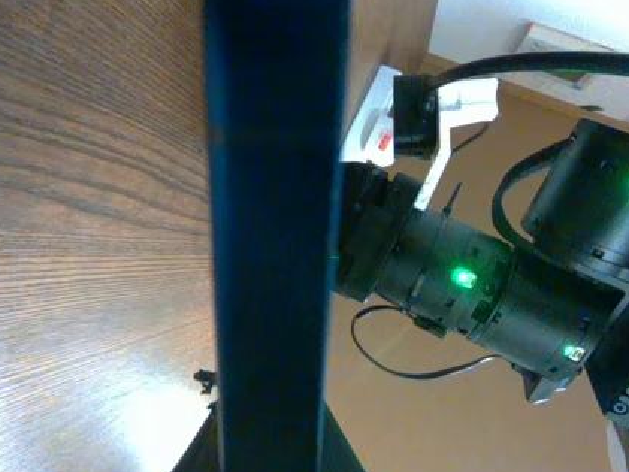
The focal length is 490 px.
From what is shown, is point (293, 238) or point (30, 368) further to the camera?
point (30, 368)

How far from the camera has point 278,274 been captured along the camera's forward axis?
49mm

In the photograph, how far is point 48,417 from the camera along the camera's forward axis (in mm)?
214

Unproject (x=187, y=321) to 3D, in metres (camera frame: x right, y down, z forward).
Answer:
(-0.090, 0.060, 0.335)

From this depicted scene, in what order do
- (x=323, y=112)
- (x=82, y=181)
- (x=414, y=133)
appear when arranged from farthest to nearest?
(x=414, y=133)
(x=82, y=181)
(x=323, y=112)

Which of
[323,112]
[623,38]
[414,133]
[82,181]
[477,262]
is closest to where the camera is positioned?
[323,112]

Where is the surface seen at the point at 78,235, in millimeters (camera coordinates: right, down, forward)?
(-88, 0, 174)

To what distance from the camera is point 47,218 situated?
0.154 metres

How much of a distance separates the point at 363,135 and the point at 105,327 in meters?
0.398

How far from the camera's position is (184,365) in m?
0.378

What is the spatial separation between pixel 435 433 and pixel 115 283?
81.0 cm

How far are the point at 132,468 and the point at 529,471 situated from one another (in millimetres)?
736

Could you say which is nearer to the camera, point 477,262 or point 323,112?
point 323,112

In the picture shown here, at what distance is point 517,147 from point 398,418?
1.828ft

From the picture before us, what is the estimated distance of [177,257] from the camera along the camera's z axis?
268 mm

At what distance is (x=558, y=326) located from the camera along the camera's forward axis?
24.4 centimetres

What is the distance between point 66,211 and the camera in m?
0.162

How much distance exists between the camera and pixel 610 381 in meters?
0.240

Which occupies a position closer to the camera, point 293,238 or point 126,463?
point 293,238

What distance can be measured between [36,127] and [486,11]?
2.464 feet

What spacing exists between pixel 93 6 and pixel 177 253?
0.501ft

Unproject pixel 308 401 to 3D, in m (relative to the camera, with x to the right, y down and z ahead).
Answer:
(-0.001, 0.019, 0.056)

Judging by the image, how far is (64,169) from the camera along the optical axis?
0.498 feet
